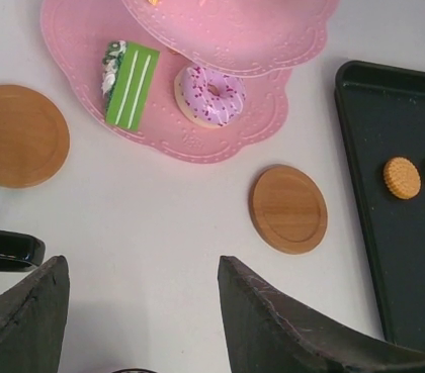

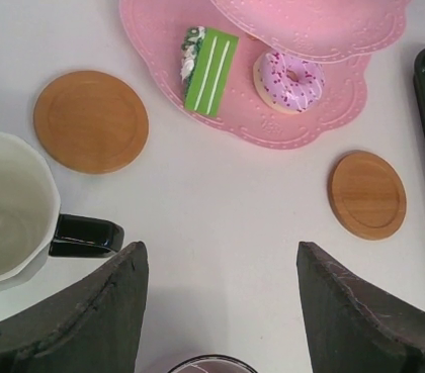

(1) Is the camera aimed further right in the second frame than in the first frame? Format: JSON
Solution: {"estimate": "no"}
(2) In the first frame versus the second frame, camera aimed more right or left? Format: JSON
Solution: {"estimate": "right"}
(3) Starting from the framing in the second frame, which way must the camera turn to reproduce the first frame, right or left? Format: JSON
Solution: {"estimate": "right"}
